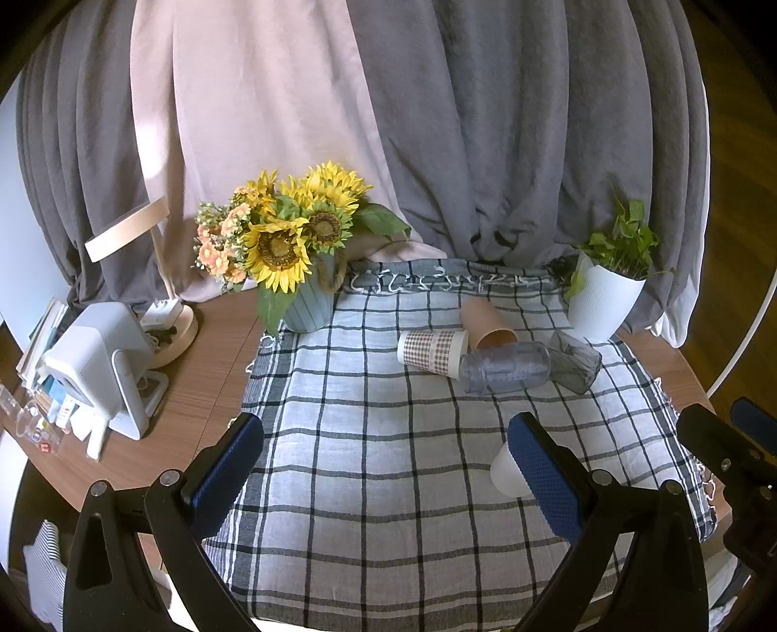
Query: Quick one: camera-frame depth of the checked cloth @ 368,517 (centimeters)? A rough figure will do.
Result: 28 centimeters
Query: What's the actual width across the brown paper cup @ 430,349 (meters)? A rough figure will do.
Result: 0.06 meters
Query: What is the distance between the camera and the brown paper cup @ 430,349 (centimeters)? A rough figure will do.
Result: 40 centimeters
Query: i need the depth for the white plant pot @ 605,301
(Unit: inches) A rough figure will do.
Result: 16 inches
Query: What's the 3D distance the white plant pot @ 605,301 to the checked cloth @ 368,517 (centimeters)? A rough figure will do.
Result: 49 centimeters
